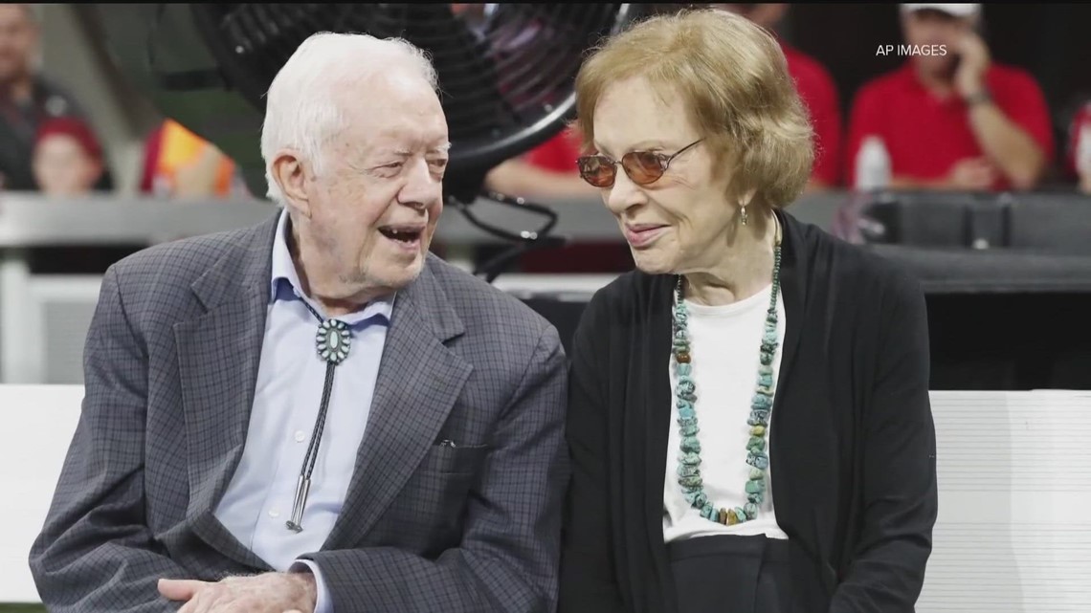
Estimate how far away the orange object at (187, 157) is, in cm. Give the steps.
Edges: (141, 169), (235, 168)
Actual size ≈ 32.8 cm
Size in the image = √((235 - 141)² + (169 - 168)²) = 94 px
Focal length ≈ 2890 px
Distance = focal length × actual size / size in the image = 2890 × 32.8 / 94 = 1008.4 cm
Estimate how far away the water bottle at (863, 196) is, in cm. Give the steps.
Edges: (869, 135), (860, 243)
Actual size ≈ 33.7 cm
Size in the image = √((869 - 860)² + (243 - 135)²) = 108 px
Distance = focal length × actual size / size in the image = 2890 × 33.7 / 108 = 901.8 cm
